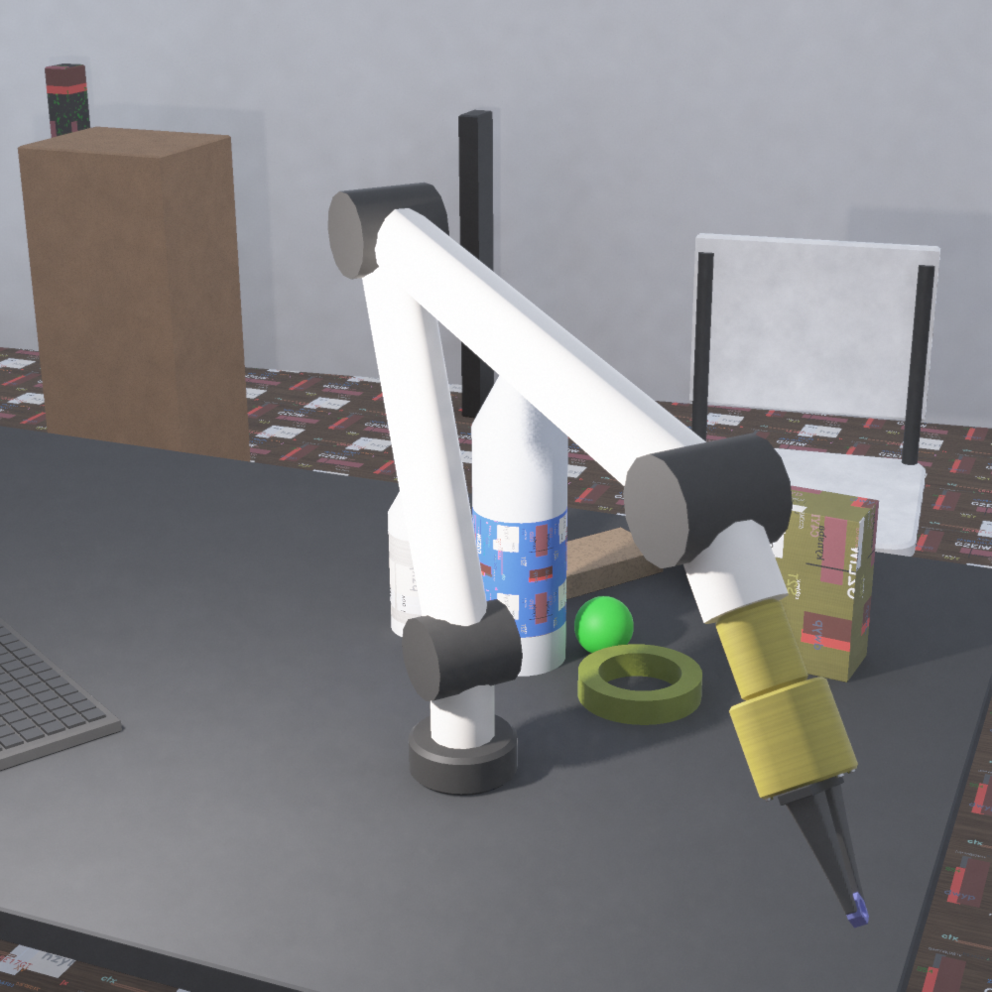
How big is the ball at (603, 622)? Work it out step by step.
Physical size ≈ 5.5 cm
Endpoints: (574, 629), (631, 616)
Size in the image = √((631 − 574)² + (629 − 616)²) = 58 px
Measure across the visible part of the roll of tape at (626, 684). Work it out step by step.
Physical size ≈ 11.0 cm
Endpoints: (578, 684), (701, 684)
Size in the image = 701 − 578 = 123 px
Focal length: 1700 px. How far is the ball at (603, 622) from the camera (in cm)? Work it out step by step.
Distance = focal length × physical size ÷ size in the image = 1700 × 5.5 ÷ 58 = 161.2 cm
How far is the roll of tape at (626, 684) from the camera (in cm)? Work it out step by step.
Distance = focal length × physical size ÷ size in the image = 1700 × 11.0 ÷ 123 = 152.0 cm
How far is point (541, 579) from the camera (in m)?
1.562
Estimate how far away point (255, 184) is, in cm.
497.9
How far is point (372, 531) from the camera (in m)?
1.929
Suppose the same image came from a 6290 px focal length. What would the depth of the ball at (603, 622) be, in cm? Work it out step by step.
Distance = focal length × physical size ÷ size in the image = 6290 × 5.5 ÷ 58 = 596.5 cm
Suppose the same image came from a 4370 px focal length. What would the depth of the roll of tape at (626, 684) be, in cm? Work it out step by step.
Distance = focal length × physical size ÷ size in the image = 4370 × 11.0 ÷ 123 = 390.8 cm
